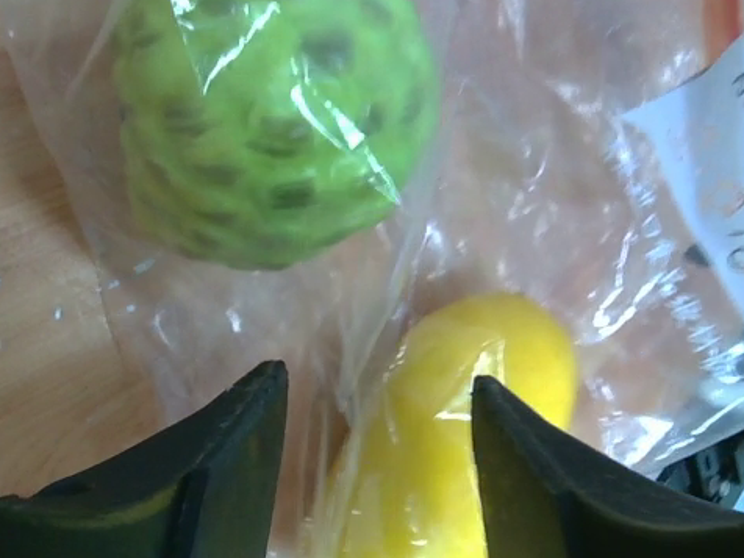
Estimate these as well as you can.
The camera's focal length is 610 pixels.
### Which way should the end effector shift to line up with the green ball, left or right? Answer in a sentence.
For the green ball, it's left.

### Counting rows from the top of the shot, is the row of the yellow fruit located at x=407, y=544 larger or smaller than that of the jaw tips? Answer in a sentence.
The row number is larger for the yellow fruit located at x=407, y=544.

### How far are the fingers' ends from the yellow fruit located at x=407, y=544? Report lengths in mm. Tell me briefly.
roughly 56 millimetres

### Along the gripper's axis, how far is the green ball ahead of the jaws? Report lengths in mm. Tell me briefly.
About 26 millimetres, forward only.

